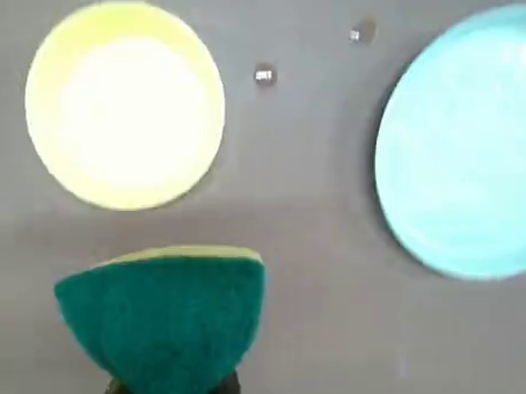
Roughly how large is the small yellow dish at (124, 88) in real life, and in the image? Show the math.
True span ≈ 12.3 cm
Edges: (125, 1), (125, 209)
Apparent span = 209 - 1 = 208 px
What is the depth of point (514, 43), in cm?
30.8
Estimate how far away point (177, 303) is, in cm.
12.8
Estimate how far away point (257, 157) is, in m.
0.324
